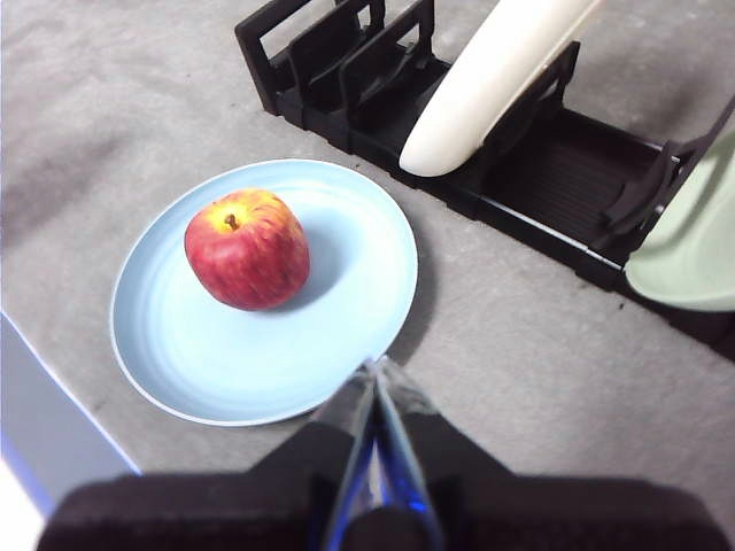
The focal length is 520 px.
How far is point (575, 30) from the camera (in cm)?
24.9
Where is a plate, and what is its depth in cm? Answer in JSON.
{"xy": [332, 310], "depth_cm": 33.4}
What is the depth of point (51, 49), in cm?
54.6
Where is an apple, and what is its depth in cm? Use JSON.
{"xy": [245, 249], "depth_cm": 28.7}
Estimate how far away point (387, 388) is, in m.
0.11
